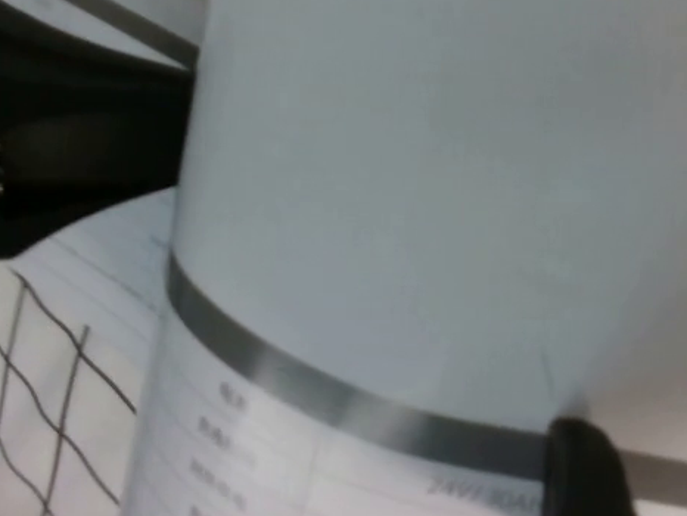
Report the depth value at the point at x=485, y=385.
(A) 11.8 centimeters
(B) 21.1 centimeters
A
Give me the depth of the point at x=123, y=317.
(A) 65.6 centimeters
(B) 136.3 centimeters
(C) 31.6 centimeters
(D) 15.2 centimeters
C
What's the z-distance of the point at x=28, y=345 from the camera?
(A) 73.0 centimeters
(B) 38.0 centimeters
B
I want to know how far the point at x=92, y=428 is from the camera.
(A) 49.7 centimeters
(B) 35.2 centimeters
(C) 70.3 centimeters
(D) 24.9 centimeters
B
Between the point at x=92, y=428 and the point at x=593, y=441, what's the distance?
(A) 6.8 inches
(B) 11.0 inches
B
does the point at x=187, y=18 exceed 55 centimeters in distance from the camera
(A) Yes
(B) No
B
